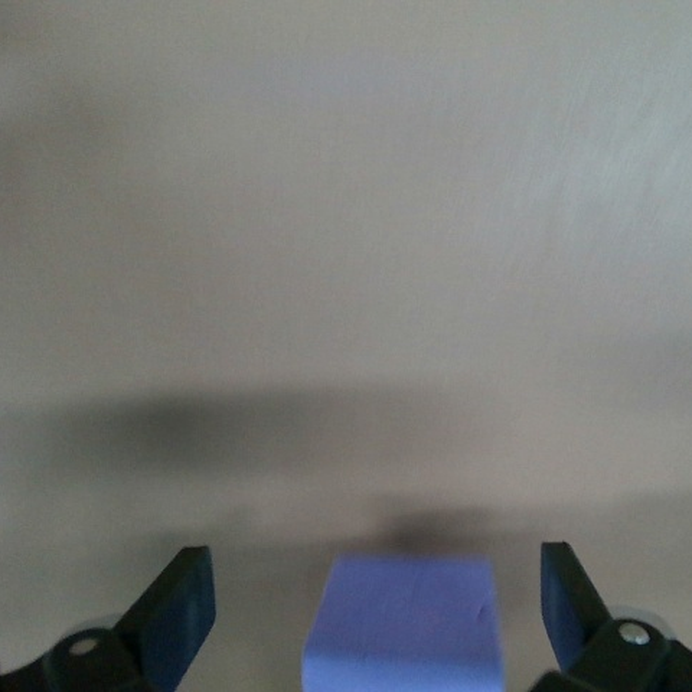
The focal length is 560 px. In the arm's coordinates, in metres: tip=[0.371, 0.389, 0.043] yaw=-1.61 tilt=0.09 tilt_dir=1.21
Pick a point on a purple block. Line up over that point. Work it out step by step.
Purple block: at (405, 627)
Where the gripper would land: (396, 494)
Gap right in the image ≈ 0.009 m
Gap up in the image ≈ -0.016 m
Image right, in the arm's axes = (cos(yaw), sin(yaw)) = (cos(-1.61), sin(-1.61)) = (-0.039, -0.999)
Image up, in the arm's axes = (-sin(yaw), cos(yaw)) = (0.999, -0.039)
Move = gap right × image right + gap up × image up = 0.009 × (-0.039, -0.999) + (-0.016) × (0.999, -0.039) = (-0.016, -0.008) m
Goal = tip + move = (0.371, 0.389) + (-0.016, -0.008) = (0.355, 0.381) m
Length of the move = √((-0.016)² + (-0.008)²) = 0.018 m
Lined up before moving (within 0.02 m)? 0.018 < 0.02, so yes
